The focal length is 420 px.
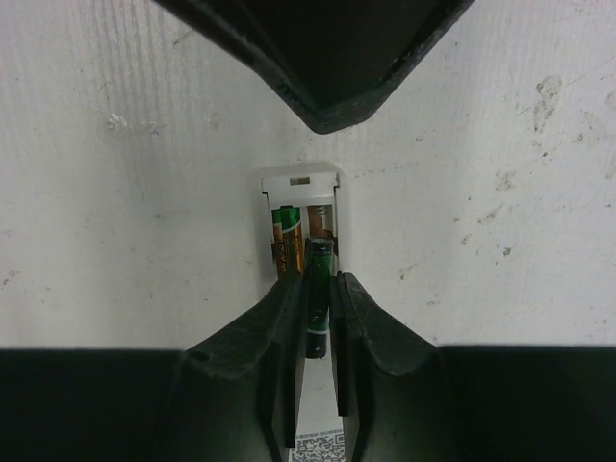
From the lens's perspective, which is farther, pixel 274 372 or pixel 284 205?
pixel 284 205

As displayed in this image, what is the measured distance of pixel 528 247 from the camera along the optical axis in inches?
7.34

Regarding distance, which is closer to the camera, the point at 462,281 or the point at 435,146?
the point at 435,146

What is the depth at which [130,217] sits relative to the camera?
16.1 centimetres

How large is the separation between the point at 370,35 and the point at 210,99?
10.1 centimetres

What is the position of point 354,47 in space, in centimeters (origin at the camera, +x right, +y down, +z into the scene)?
(0.7, -2.8, 6.3)

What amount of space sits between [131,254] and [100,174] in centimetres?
3.3

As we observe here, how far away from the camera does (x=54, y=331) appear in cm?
17.4

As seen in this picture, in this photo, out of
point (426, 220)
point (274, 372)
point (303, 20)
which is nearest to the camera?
point (303, 20)

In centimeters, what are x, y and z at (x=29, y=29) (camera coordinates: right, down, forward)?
(-8.9, -6.5, 13.7)

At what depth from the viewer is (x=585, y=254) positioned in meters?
0.19

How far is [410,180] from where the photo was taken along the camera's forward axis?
0.17 m

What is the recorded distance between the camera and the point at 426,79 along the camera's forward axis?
6.14 inches

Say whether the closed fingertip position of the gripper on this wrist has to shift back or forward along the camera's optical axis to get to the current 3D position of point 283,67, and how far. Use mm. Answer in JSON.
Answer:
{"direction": "back", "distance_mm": 86}

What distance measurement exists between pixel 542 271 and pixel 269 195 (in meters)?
0.14

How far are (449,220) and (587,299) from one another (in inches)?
3.58

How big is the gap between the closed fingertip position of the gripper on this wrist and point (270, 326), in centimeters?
5.6

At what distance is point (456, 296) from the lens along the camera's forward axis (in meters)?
0.19

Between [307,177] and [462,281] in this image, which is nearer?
[307,177]

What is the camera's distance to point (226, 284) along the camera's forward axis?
6.92 inches

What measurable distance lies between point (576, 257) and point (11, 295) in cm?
24.5

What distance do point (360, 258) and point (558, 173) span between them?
0.308 ft

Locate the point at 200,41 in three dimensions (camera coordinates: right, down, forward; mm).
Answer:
(-36, -65, 143)

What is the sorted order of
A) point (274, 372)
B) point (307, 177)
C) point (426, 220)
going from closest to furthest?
point (274, 372) → point (307, 177) → point (426, 220)

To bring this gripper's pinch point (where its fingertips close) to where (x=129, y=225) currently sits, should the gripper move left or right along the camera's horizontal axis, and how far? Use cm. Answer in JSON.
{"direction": "left", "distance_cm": 7.2}

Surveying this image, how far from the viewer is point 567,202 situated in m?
0.18

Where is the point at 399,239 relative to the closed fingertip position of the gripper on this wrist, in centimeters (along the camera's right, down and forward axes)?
(3.6, -1.4, 2.8)
